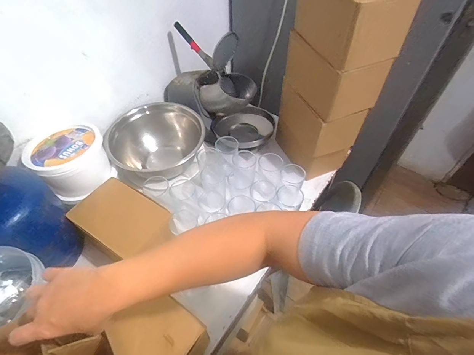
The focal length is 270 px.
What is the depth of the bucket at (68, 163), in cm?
69.1
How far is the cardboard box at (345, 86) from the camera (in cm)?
66.1
